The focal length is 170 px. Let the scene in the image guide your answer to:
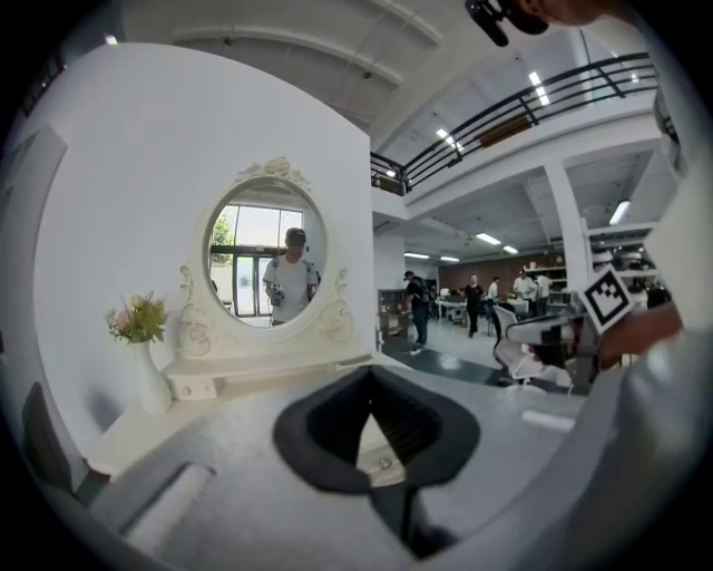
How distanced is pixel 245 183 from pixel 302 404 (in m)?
0.864

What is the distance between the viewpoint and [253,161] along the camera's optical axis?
58.2 centimetres

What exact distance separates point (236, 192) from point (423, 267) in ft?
17.795

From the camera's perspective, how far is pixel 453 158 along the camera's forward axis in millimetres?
2482

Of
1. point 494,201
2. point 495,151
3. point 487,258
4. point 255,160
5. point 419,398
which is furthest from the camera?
point 487,258

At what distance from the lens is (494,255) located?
17.421 feet

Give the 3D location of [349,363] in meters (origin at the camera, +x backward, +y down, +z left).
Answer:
(-0.656, 0.336, 0.059)

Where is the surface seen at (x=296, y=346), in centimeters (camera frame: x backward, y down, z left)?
(-67.3, 27.8, 28.7)

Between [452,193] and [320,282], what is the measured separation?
2745 mm

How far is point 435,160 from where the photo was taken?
285.1cm

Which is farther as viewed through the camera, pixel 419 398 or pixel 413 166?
pixel 413 166

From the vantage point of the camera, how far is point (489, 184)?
181.5 cm

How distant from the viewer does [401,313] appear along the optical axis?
4.684 meters

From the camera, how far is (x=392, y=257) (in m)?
4.869

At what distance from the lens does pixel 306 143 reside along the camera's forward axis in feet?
2.349

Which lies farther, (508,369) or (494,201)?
(494,201)

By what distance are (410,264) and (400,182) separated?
2573mm
